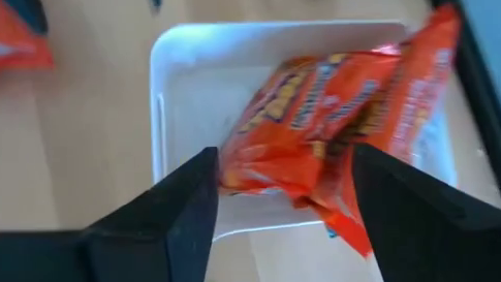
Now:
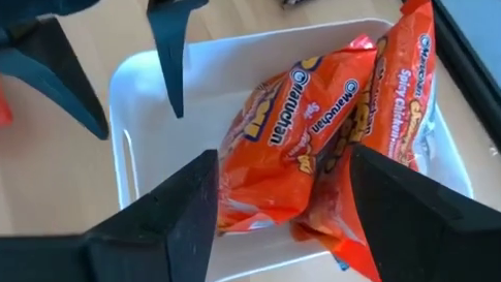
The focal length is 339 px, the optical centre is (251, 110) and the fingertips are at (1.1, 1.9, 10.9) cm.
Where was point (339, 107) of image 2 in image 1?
[354, 103]
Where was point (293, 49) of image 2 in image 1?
[320, 38]
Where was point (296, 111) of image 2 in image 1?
[317, 101]
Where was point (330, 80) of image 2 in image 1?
[351, 78]
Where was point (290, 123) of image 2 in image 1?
[310, 112]
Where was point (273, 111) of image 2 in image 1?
[296, 98]
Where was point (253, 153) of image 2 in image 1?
[274, 133]
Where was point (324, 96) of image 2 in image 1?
[344, 91]
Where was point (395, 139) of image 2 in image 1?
[399, 140]
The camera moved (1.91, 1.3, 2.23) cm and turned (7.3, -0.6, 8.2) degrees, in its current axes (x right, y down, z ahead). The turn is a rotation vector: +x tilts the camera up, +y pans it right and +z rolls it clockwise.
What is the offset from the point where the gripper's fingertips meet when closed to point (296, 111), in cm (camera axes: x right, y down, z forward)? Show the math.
In image 1: (317, 101)
Lens distortion: small
Without the rotation = (317, 101) rotated by (-7.3, 0.6, -8.2) degrees = (322, 135)
Shift in x = 322 - 296 = 26 px
Pixels from centre = 322 - 251 = 71 px
Depth = (focal length * move right - pixels from centre * move ahead) / shift = (339 * 1.91 - 71 * 2.23) / 26 = (647.49 - 158.33) / 26 = 489.16 / 26 = 18.8 cm
Right of the camera = (x - centre x) * depth / focal length = (296 - 251) * 18.8 / 339 = 2.5 cm
Down from the camera = (y - centre y) * depth / focal length = (111 - 110) * 18.8 / 339 = 0.1 cm
Offset = (right, down, depth) - fingertips = (2.5, 0.1, 18.8) - (1.1, 1.9, 10.9) = (1.4, -1.8, 7.9) cm
Would closing now pinch that exact spot? no
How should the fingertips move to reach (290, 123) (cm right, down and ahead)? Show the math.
In image 1: (310, 112)
Lens distortion: small
Without the rotation = (310, 112) rotated by (-7.3, 0.6, -8.2) degrees = (317, 147)
Shift in x = 317 - 290 = 27 px
Pixels from centre = 317 - 251 = 66 px
Depth = (focal length * move right - pixels from centre * move ahead) / shift = (339 * 1.91 - 66 * 2.23) / 27 = (647.49 - 147.18) / 27 = 500.31 / 27 = 18.5 cm
Right of the camera = (x - centre x) * depth / focal length = (290 - 251) * 18.5 / 339 = 2.1 cm
Down from the camera = (y - centre y) * depth / focal length = (123 - 110) * 18.5 / 339 = 0.7 cm
Offset = (right, down, depth) - fingertips = (2.1, 0.7, 18.5) - (1.1, 1.9, 10.9) = (1.0, -1.2, 7.6) cm
Would closing now pinch that exact spot? no
